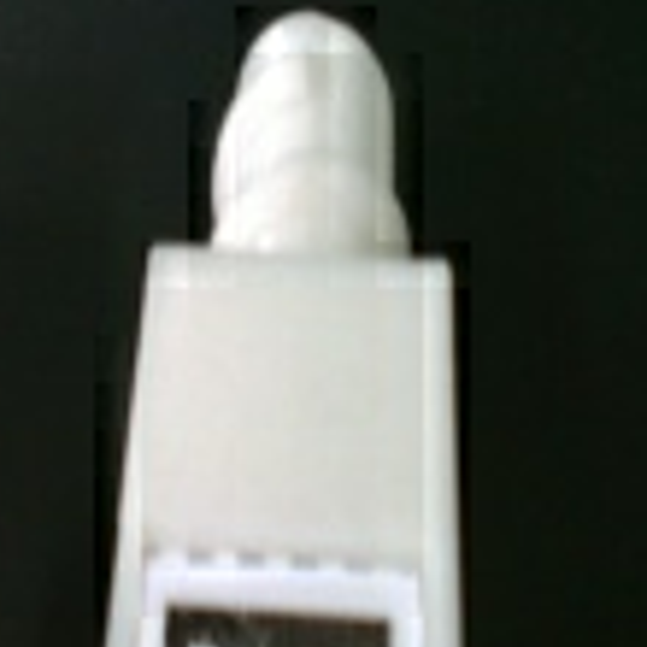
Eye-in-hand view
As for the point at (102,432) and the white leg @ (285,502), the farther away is the point at (102,432).
